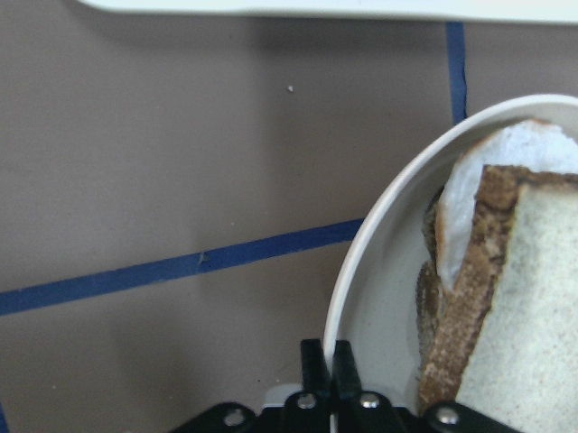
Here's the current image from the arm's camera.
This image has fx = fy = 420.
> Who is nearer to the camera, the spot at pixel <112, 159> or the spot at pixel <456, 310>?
the spot at pixel <456, 310>
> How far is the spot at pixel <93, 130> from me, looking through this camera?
~175 mm
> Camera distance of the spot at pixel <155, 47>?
~175 mm
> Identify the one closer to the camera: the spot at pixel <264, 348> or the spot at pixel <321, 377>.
the spot at pixel <321, 377>
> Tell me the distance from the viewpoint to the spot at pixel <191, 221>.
~190 mm
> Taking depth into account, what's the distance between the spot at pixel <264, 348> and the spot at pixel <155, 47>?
~147 mm
